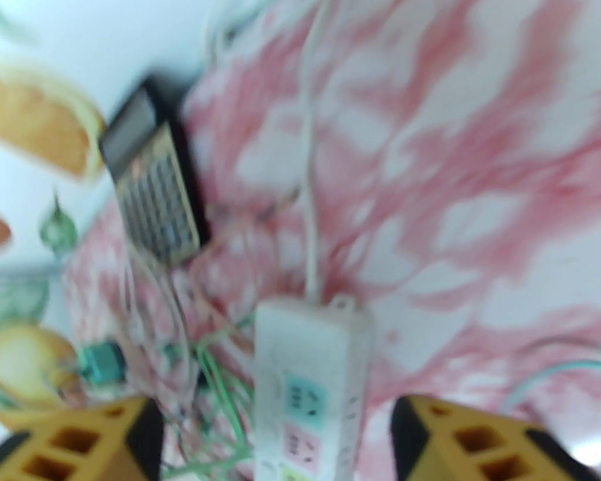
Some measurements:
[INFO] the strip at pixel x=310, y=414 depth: 24.2 cm.
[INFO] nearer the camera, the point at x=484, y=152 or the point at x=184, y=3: The point at x=484, y=152.
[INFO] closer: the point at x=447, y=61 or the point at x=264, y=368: The point at x=447, y=61.
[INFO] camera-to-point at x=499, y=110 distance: 18.0 cm.
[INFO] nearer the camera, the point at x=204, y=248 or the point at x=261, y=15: The point at x=261, y=15.
